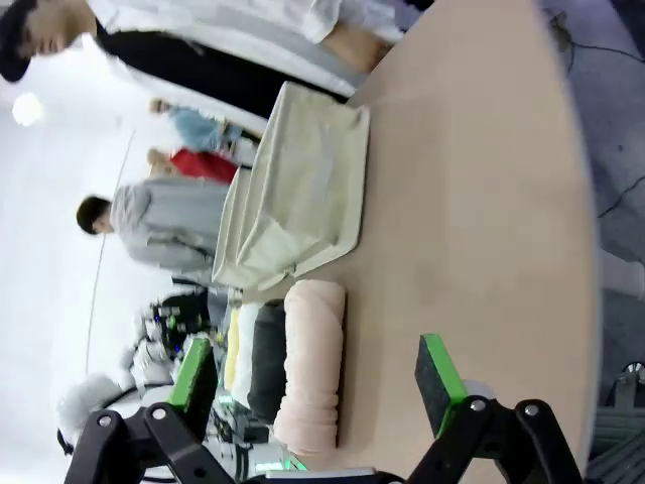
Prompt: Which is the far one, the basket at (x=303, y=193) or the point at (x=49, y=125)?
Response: The point at (x=49, y=125).

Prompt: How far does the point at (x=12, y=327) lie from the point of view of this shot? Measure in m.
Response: ~3.242 m.

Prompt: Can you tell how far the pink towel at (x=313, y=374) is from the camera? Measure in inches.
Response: ~16.2 in.

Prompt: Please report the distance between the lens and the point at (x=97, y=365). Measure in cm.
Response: ~367.5 cm.

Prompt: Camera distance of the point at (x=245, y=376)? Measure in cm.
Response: ~71.3 cm.

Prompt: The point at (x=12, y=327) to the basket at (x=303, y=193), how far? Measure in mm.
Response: ~4821 mm.

